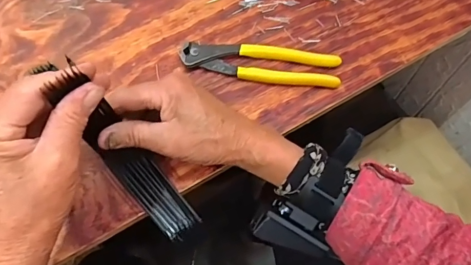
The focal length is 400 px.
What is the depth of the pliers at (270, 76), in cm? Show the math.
Edges: (181, 60), (339, 77)
Physical span across the view ≈ 16.7 cm
Span in pixels = √((339 − 181)² + (77 − 60)²) = 159 px
Distance = focal length × physical span ÷ span in pixels = 400 × 16.7 ÷ 159 = 42.0 cm
